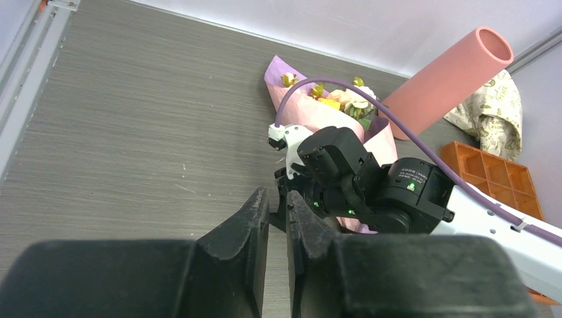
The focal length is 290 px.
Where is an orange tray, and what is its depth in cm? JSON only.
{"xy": [500, 177], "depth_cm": 75.3}
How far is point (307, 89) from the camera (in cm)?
64.6
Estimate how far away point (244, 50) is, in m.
0.666
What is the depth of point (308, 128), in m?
0.538
